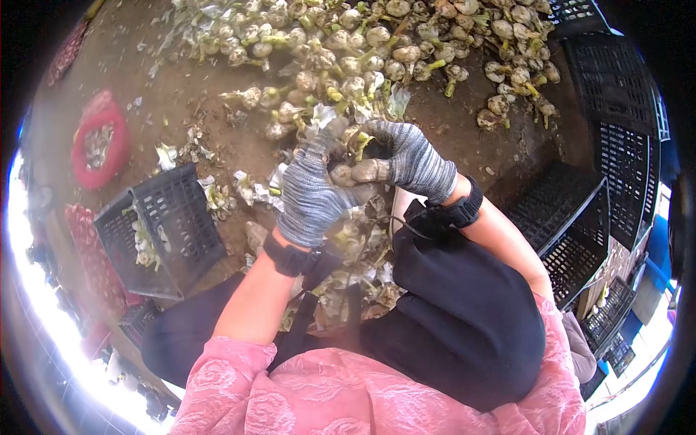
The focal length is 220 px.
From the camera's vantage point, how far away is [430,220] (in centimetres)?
26.8

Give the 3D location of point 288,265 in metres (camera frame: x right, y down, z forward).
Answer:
(-0.066, 0.042, 0.248)

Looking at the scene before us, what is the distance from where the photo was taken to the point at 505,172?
1.518 feet

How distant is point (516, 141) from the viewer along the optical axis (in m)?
0.422

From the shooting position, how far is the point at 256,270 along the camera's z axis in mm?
257

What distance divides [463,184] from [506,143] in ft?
1.254

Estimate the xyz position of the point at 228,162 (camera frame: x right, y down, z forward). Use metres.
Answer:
(-0.290, -0.164, 0.480)

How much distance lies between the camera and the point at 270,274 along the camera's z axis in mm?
251

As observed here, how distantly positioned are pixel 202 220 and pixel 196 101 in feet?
1.049

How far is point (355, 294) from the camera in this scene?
2.046 feet

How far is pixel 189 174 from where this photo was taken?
464 mm

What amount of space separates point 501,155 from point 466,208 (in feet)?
1.242

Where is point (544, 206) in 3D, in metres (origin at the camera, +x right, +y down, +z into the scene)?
(0.486, -0.056, 0.384)

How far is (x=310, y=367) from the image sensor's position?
245mm

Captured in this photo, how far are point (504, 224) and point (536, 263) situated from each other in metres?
0.077

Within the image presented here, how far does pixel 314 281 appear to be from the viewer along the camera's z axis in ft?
1.886

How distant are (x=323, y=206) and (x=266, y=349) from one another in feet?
0.696
